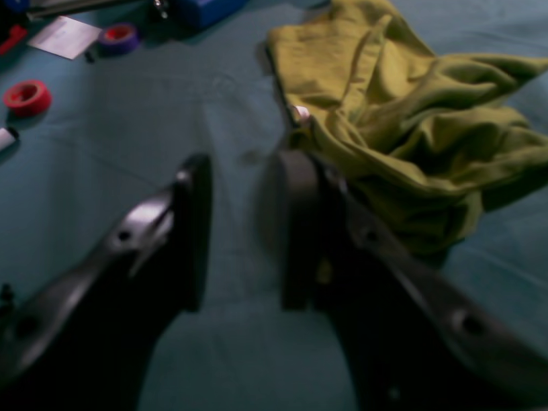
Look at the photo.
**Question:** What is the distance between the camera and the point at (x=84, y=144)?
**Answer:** 14 in.

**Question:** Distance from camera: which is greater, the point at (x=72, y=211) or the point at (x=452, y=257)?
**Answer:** The point at (x=72, y=211).

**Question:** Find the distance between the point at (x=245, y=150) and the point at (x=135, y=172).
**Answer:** 4 in.

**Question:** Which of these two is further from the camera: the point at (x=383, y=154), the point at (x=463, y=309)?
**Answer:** The point at (x=383, y=154).

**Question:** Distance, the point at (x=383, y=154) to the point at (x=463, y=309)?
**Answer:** 8 in.

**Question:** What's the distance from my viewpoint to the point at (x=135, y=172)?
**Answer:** 13 in.

